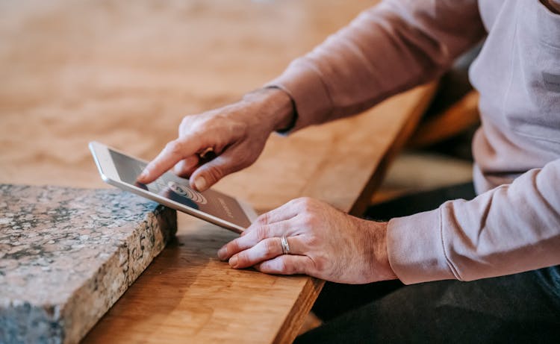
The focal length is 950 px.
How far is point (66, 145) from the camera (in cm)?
135.2
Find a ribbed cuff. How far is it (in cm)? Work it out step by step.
Position in the image: (417, 248)
Edge pixels: (408, 216), (427, 280)
Apparent span = sqrt((427 - 408)**2 + (280 - 216)**2) = 67 px
True span ~ 7.0 cm
Distance from the camera = focal length * true span / apparent span = 950 * 7.0 / 67 = 99.3 cm
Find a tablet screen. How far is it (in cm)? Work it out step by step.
Position in the image: (181, 190)
Edge pixels: (111, 157), (250, 223)
Apparent span = sqrt((250 - 111)**2 + (223 - 157)**2) = 154 px
True span ~ 17.4 cm
Distance from the camera = focal length * true span / apparent span = 950 * 17.4 / 154 = 107.3 cm
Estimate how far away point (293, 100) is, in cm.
123.9
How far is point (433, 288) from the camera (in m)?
1.090
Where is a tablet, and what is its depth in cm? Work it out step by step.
Position in the image: (172, 189)
Edge pixels: (89, 149), (249, 222)
Apparent span = sqrt((249 - 89)**2 + (222 - 149)**2) = 176 px
True span ~ 19.6 cm
Distance from the camera = focal length * true span / apparent span = 950 * 19.6 / 176 = 105.8 cm
